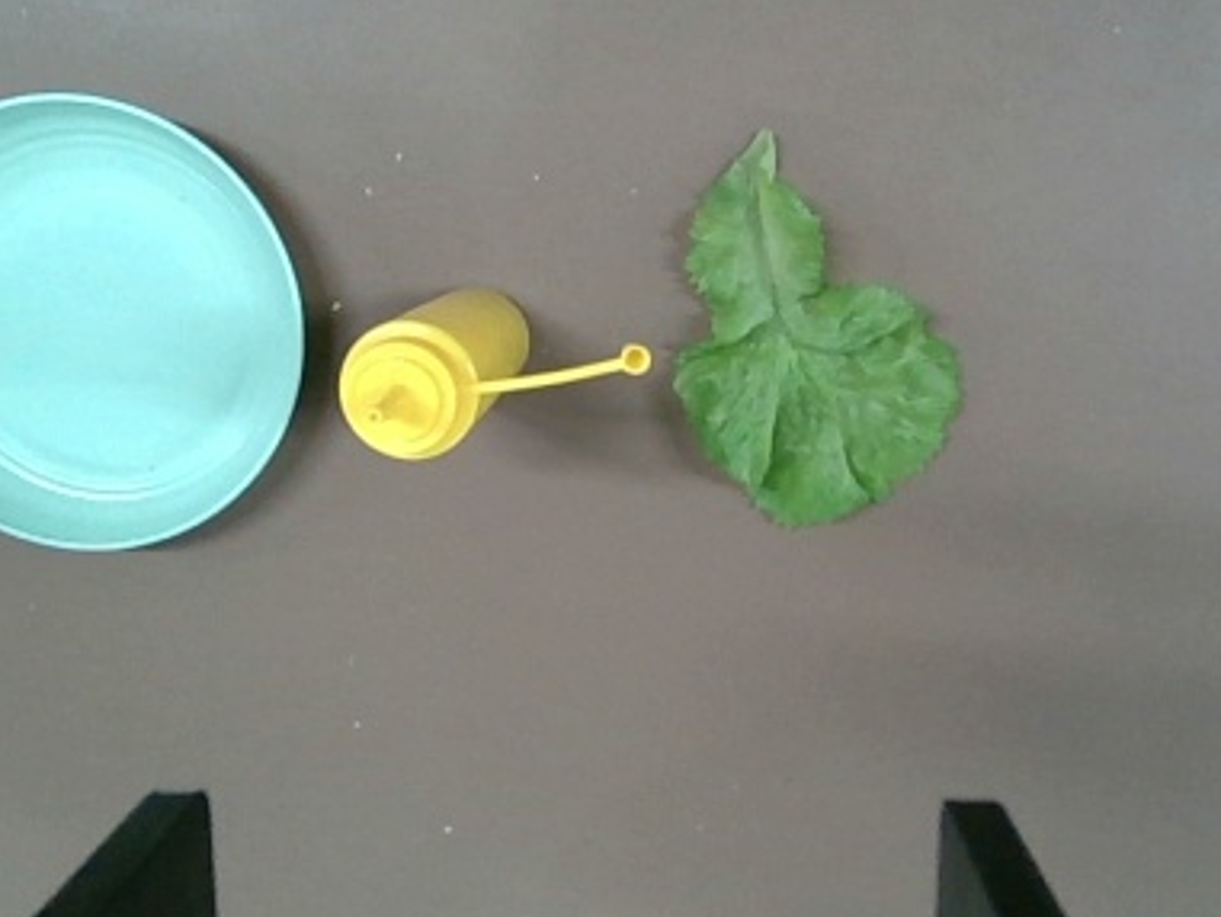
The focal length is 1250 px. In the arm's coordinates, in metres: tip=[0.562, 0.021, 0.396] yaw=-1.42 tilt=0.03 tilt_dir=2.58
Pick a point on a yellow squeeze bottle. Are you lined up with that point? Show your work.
Yellow squeeze bottle: at (427, 370)
Going straight down, the gripper lands at: (653, 388)
Gap right in the picture ≈ -0.069 m
Gap up in the picture ≈ 0.029 m
Picture right, in the arm's axes = (cos(yaw), sin(yaw)) = (cos(-1.42), sin(-1.42)) = (0.150, -0.989)
Picture up, in the arm's axes = (-sin(yaw), cos(yaw)) = (0.989, 0.150)
Move = gap right * picture right + gap up * picture up = -0.069 * (0.150, -0.989) + 0.029 * (0.989, 0.150) = (0.018, 0.073) m
Target = tip + move = (0.562, 0.021) + (0.018, 0.073) = (0.580, 0.094) m
Distance to move = sqrt(0.018^2 + 0.073^2) = 0.075 m
Lined up (within 0.02 m)? 0.075 >= 0.02, so no
